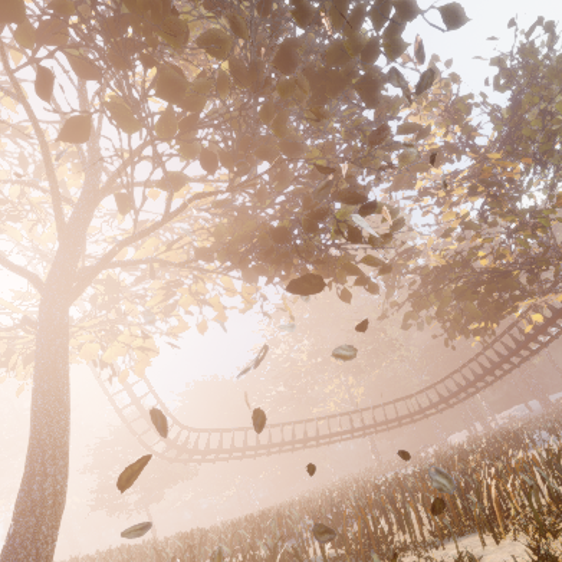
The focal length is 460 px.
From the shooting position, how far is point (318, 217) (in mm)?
7908

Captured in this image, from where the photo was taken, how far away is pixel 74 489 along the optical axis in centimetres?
7737

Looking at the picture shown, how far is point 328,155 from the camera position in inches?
404

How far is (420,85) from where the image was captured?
204 inches

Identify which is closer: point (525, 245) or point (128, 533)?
point (128, 533)

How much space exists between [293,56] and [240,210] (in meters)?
2.75

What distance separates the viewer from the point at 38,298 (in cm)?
1111

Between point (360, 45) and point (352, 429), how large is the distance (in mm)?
30288

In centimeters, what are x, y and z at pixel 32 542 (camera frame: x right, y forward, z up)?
(-255, 480, -273)

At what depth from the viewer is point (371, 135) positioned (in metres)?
7.09

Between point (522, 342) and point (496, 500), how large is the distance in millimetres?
18266

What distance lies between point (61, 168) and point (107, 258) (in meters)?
6.07

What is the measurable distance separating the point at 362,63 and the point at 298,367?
43.4 metres

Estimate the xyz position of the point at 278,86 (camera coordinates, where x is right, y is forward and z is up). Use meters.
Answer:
(0.01, 5.82, 2.29)

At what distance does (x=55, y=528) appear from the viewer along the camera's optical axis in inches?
198

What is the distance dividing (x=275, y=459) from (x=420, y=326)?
62.0 metres

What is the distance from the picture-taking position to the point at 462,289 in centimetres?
1896

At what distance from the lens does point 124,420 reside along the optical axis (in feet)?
86.3

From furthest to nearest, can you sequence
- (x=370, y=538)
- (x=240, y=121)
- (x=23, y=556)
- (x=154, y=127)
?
(x=370, y=538) > (x=240, y=121) > (x=154, y=127) > (x=23, y=556)

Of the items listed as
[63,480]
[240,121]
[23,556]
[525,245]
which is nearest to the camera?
[23,556]

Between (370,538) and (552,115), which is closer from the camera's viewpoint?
(370,538)

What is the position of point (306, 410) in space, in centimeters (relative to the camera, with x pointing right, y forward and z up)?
(343, 5558, -1620)

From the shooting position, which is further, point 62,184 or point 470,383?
point 470,383
